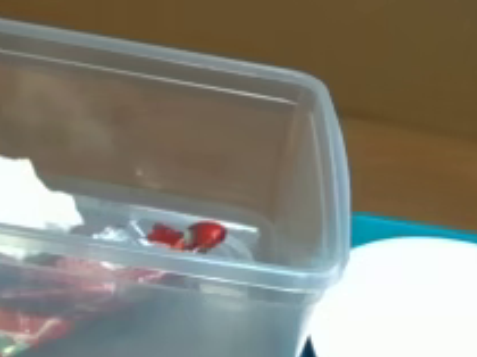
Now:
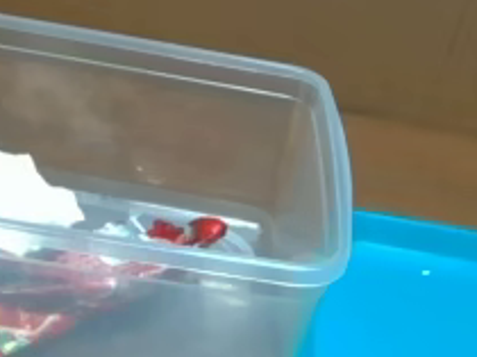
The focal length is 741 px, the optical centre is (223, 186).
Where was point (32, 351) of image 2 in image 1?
[31, 355]
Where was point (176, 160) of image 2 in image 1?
[175, 164]
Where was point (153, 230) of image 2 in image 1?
[152, 235]
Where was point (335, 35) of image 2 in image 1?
[334, 39]
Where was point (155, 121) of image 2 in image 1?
[155, 126]
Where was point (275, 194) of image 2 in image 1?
[275, 198]
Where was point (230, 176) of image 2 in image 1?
[229, 180]
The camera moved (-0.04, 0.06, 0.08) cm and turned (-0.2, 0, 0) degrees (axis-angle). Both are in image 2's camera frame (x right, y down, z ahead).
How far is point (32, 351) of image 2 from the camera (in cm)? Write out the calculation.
Match in image 1: (31, 355)
Lens distortion: small
Corrected for the turn = (31, 355) rotated by (0.2, 0, 0) degrees = (31, 352)
Parallax in x = 31 - 32 = -1 px, too small to triangulate
Estimated depth ≈ 27.3 cm
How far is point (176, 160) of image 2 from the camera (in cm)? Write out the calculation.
Match in image 1: (175, 164)
Lens distortion: small
Corrected for the turn = (175, 164) rotated by (0.2, 0, 0) degrees = (175, 161)
Parallax in x = 175 - 176 = -1 px, too small to triangulate
Estimated depth ≈ 42.6 cm
